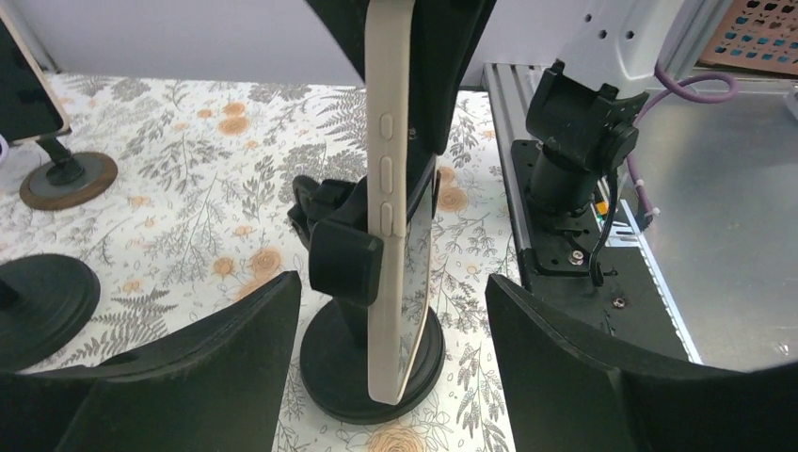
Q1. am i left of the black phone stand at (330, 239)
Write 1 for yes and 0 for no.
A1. 0

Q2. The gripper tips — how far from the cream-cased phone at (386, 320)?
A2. 1.5 cm.

